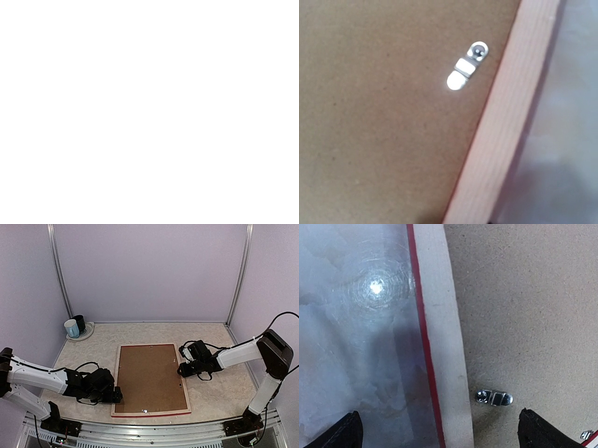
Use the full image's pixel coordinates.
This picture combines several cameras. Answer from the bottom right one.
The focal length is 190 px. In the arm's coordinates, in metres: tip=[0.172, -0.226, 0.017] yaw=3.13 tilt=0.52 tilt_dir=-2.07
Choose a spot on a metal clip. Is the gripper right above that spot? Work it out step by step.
Metal clip: pixel (494, 398)
Going straight down, the gripper lands at: (439, 424)
Gap right in the picture ≈ 0.033 m
Gap up in the picture ≈ 0.009 m
Picture right, in the arm's axes = (cos(yaw), sin(yaw)) = (cos(3.13), sin(3.13)) = (-1.000, 0.012)
Picture up, in the arm's axes = (-sin(yaw), cos(yaw)) = (-0.012, -1.000)
Move = gap right · picture right + gap up · picture up = 0.033 · (-1.000, 0.012) + 0.009 · (-0.012, -1.000) = (-0.033, -0.009) m
Goal = tip + move = (0.172, -0.226) + (-0.033, -0.009) = (0.139, -0.235) m
Distance to move = √((-0.033)² + (-0.009)²) = 0.034 m
Lined up (within 0.02 m)? 0.034 ≥ 0.02, so no
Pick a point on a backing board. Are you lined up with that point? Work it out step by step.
Backing board: pixel (535, 284)
Going straight down, the gripper lands at: (439, 424)
Gap right in the picture ≈ 0.065 m
Gap up in the picture ≈ 0.078 m
Picture right, in the arm's axes = (cos(yaw), sin(yaw)) = (cos(3.13), sin(3.13)) = (-1.000, 0.012)
Picture up, in the arm's axes = (-sin(yaw), cos(yaw)) = (-0.012, -1.000)
Move = gap right · picture right + gap up · picture up = 0.065 · (-1.000, 0.012) + 0.078 · (-0.012, -1.000) = (-0.066, -0.077) m
Goal = tip + move = (0.172, -0.226) + (-0.066, -0.077) = (0.106, -0.303) m
Distance to move = √((-0.066)² + (-0.077)²) = 0.101 m
Lined up (within 0.02 m)? 0.101 ≥ 0.02, so no
